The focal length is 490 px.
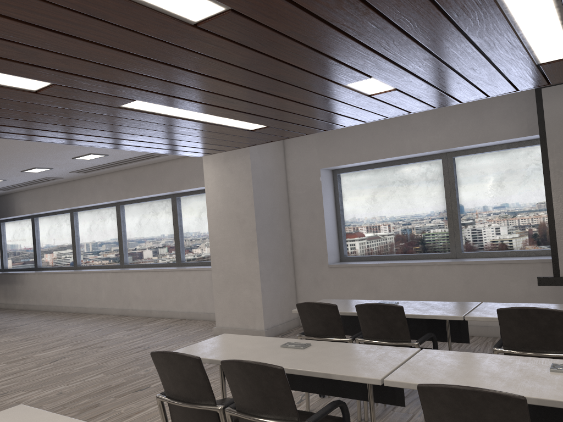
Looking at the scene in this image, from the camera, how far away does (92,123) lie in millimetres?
3778

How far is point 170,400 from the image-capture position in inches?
107

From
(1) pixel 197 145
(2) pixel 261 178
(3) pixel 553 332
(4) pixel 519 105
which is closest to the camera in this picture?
(3) pixel 553 332

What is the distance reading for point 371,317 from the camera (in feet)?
11.8

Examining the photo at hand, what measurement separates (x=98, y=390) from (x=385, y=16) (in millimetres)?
4618

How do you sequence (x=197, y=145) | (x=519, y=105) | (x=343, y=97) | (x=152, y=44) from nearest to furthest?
(x=152, y=44), (x=343, y=97), (x=197, y=145), (x=519, y=105)

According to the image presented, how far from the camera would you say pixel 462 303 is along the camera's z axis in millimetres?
4082

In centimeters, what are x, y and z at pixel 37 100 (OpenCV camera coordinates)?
(-152, -69, 304)

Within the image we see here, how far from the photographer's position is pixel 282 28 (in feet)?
7.37

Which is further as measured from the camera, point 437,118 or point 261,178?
point 261,178

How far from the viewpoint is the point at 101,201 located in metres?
10.2

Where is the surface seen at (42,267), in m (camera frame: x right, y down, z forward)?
(-6.02, 1.43, 12.30)

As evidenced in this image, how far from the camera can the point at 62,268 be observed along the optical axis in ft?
38.7

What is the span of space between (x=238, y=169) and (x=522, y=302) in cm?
402

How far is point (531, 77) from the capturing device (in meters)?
3.51

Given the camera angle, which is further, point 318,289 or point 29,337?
point 29,337

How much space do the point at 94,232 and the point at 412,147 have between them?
7.72 meters

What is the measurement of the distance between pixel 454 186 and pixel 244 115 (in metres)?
3.68

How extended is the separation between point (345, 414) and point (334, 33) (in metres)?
1.93

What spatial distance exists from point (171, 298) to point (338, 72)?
7.01m

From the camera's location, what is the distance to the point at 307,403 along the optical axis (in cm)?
403

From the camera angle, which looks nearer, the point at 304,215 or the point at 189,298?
the point at 304,215

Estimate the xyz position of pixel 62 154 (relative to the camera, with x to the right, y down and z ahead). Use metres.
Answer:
(-3.36, -0.88, 7.49)
